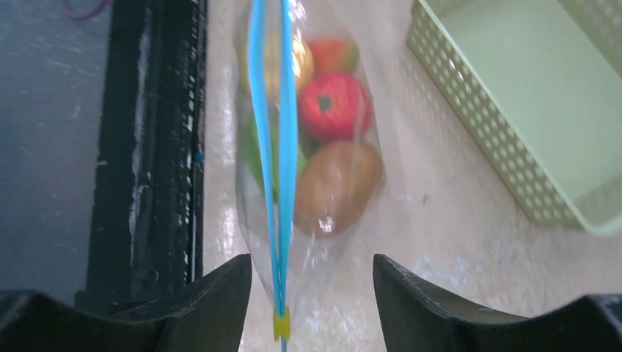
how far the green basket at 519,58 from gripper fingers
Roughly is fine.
39 cm

